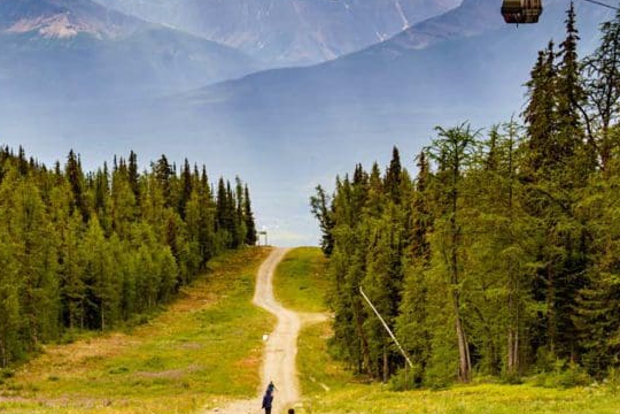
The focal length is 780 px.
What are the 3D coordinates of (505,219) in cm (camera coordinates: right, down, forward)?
(1091, 73, 4516)

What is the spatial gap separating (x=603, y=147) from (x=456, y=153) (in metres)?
9.90

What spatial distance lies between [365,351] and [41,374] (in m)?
31.0

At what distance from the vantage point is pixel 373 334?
233 feet

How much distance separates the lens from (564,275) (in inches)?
1954

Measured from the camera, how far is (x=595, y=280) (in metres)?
46.3

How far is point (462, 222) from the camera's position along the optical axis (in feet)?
154

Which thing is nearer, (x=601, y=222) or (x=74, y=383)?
(x=601, y=222)

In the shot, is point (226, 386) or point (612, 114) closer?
point (612, 114)

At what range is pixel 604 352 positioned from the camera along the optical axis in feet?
149

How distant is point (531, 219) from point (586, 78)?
11898 mm

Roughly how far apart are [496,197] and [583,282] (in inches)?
336

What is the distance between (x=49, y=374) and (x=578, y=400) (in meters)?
53.2

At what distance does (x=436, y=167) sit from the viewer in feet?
158

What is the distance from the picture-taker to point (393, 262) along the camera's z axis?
70275 mm

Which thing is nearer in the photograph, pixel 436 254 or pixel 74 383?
pixel 436 254

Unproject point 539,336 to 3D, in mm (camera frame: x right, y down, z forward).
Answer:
(15067, 8602, 52962)

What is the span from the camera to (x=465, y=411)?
32.2 meters

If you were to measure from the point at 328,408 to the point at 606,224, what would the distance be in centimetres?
1791

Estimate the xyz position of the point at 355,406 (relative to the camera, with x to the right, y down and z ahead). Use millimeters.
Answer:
(2335, 10376, 40618)

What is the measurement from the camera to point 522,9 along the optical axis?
29.8 m
